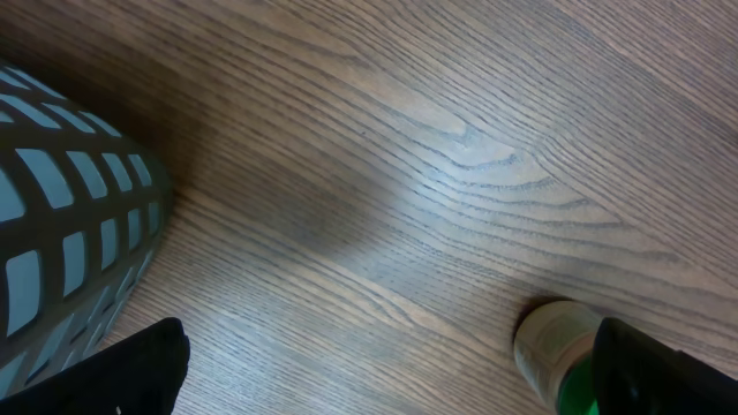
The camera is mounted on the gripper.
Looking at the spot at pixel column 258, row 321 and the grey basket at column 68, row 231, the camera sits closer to the grey basket at column 68, row 231.
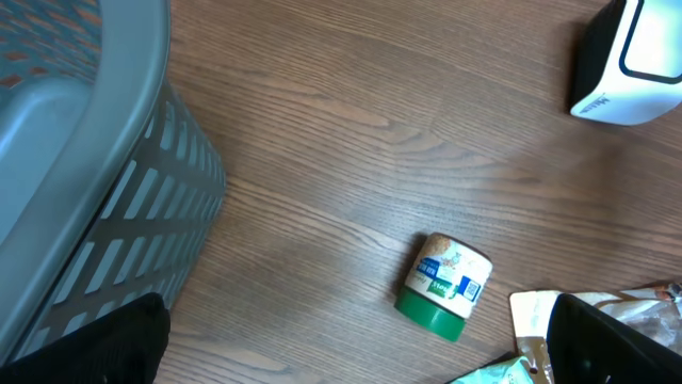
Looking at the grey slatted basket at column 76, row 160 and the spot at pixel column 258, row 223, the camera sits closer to the grey slatted basket at column 76, row 160.
